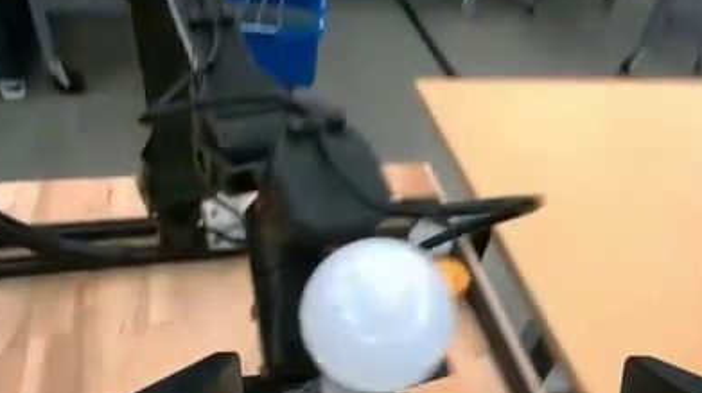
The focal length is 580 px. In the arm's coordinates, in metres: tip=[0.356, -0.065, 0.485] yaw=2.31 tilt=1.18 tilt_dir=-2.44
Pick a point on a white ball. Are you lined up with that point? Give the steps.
White ball: pixel (376, 313)
Spot straight below the gripper: below the image
Error right in the image ≈ -0.003 m
Error up in the image ≈ 0.088 m
Image right, in the arm's axes = (cos(yaw), sin(yaw)) = (cos(2.31), sin(2.31)) = (-0.674, 0.739)
Image up, in the arm's axes = (-sin(yaw), cos(yaw)) = (-0.739, -0.674)
Move = error right × image right + error up × image up = -0.003 × (-0.674, 0.739) + 0.088 × (-0.739, -0.674) = (-0.063, -0.062) m
Target = tip + move = (0.356, -0.065) + (-0.063, -0.062) = (0.293, -0.127) m
Length of the move = √((-0.063)² + (-0.062)²) = 0.088 m
Lined up (within 0.02 m)? 0.088 ≥ 0.02, so no
